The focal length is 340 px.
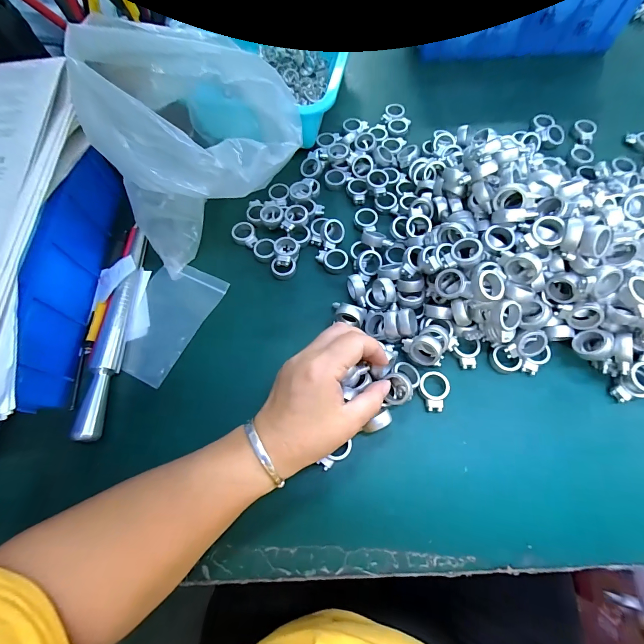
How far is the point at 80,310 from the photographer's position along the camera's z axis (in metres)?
0.33

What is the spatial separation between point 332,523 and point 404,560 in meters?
0.06

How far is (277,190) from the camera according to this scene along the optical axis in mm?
396

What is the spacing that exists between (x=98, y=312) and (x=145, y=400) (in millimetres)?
107

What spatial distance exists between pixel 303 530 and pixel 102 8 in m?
0.49

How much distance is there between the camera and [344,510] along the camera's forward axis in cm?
26.8

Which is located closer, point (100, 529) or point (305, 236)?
point (100, 529)

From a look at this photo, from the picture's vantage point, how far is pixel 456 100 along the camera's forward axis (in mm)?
460

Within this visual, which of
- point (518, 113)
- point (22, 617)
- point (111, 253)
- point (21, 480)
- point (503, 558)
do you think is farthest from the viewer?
point (518, 113)

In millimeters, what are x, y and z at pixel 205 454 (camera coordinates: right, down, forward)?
(-84, 96, 243)

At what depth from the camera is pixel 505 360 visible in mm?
303

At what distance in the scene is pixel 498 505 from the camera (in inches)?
10.52

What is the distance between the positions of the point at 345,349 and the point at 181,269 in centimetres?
21.6

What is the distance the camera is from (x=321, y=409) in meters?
0.23

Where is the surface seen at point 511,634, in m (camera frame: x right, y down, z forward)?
(0.185, 0.306, 0.328)

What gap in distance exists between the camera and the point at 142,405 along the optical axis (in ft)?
1.02

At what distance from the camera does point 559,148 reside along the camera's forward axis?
0.42m

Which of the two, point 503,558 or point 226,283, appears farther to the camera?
point 226,283

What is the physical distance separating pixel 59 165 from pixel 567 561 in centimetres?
50.3

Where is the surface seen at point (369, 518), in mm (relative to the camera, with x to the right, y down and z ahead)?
(38, 155, 266)

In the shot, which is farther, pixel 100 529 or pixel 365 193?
pixel 365 193

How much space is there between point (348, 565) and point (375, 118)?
19.60 inches

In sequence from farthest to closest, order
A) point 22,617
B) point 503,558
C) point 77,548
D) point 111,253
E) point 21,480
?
point 111,253 > point 21,480 > point 503,558 > point 77,548 > point 22,617
